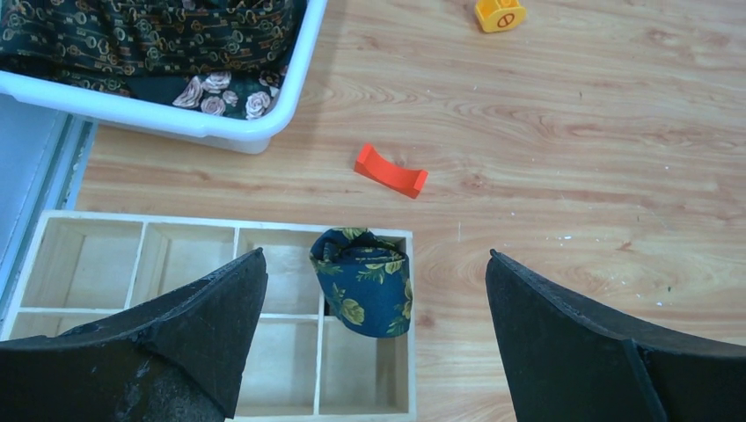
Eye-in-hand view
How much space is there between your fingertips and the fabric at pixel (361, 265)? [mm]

Approximately 135 mm

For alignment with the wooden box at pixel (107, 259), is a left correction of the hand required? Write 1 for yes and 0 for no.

1

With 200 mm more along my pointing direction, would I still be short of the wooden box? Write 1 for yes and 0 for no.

0

